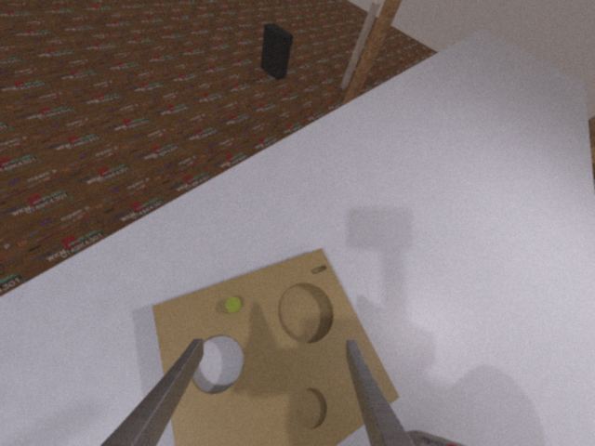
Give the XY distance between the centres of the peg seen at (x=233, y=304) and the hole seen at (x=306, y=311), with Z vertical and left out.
66 mm
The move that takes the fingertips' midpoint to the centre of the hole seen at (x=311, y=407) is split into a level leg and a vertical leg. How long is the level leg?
55 mm
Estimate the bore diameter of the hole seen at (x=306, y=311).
53 mm
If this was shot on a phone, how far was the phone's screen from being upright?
55°
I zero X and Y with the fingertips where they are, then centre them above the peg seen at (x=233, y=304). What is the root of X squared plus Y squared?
45 mm
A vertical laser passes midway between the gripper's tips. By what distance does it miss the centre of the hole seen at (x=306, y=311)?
53 mm
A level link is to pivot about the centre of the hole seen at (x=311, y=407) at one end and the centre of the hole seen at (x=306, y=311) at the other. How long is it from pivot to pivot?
71 mm
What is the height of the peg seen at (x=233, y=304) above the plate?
6 mm
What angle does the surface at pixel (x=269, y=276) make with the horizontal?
0°
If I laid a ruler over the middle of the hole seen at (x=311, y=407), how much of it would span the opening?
25 mm
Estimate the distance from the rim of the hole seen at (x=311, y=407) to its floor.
4 mm
